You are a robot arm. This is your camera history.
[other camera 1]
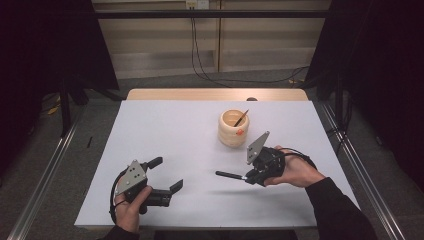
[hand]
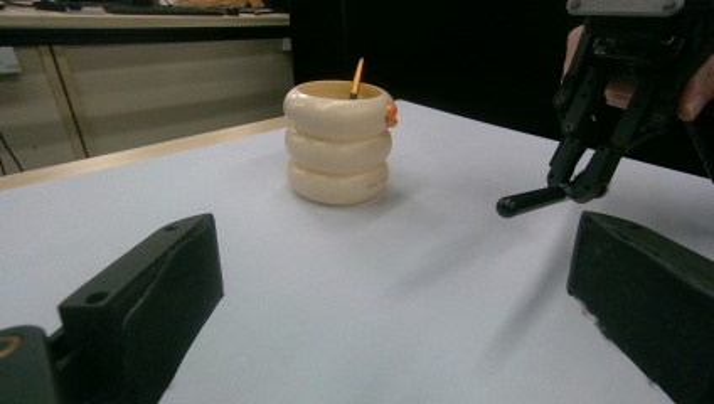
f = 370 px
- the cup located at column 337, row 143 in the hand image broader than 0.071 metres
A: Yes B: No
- A
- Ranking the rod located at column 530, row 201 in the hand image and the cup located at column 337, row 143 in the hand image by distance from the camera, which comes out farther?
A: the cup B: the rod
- A
